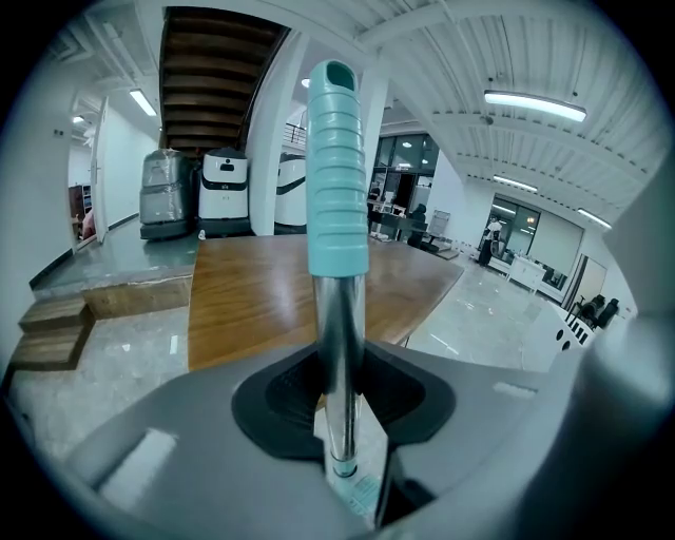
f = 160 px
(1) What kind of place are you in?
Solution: I'm in a large, bright indoor space with a shiny floor, a staircase and long ceiling lights.
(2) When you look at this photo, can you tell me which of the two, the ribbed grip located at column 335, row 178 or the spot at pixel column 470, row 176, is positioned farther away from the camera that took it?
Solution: The spot at pixel column 470, row 176.
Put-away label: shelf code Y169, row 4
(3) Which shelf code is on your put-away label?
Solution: The shelf code is Y169.
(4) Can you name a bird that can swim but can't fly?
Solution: A penguin
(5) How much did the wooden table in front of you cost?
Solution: I can't tell the table's price from what I see.
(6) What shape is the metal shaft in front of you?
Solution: A long, thin cylinder
